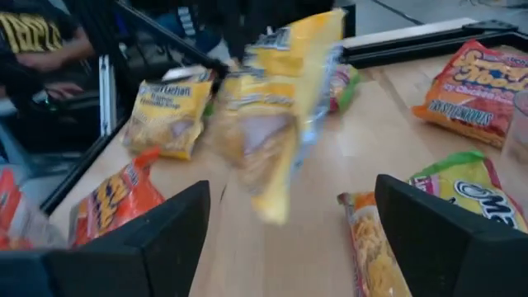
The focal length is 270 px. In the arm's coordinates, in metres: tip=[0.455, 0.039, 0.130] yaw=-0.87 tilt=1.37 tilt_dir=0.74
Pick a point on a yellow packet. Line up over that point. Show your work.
Yellow packet: pixel (166, 124)
Going straight down, the gripper lands: below the picture
Offset right in the picture ≈ -0.164 m
Offset up in the picture ≈ 0.249 m
Picture right, in the arm's axes = (cos(yaw), sin(yaw)) = (cos(-0.87), sin(-0.87)) = (0.645, -0.764)
Picture up, in the arm's axes = (-sin(yaw), cos(yaw)) = (0.764, 0.645)
Move = offset right * picture right + offset up * picture up = -0.164 * (0.645, -0.764) + 0.249 * (0.764, 0.645) = (0.084, 0.286) m
Target = tip + move = (0.455, 0.039) + (0.084, 0.286) = (0.539, 0.325) m
Length of the move = sqrt(0.084^2 + 0.286^2) = 0.298 m
Lined up already (within 0.02 m)? 0.298 >= 0.02, so no
